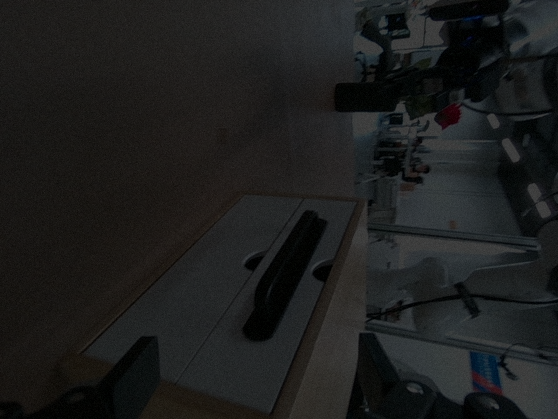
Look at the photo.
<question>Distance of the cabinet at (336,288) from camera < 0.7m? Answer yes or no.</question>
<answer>Yes</answer>
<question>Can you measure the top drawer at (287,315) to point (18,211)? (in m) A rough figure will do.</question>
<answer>Roughly 0.23m</answer>
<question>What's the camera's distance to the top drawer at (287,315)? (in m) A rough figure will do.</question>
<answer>Roughly 0.31m</answer>
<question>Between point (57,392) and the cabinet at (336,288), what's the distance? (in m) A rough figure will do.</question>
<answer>Roughly 0.27m</answer>
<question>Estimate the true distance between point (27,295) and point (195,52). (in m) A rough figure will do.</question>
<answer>Roughly 0.33m</answer>
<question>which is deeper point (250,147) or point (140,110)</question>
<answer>Point (250,147)</answer>
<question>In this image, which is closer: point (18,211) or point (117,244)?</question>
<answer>Point (18,211)</answer>
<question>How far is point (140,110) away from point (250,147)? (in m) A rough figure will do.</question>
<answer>Roughly 0.25m</answer>
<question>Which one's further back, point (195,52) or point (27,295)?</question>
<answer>Point (195,52)</answer>
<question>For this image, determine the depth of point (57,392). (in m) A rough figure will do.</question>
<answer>Roughly 0.29m</answer>
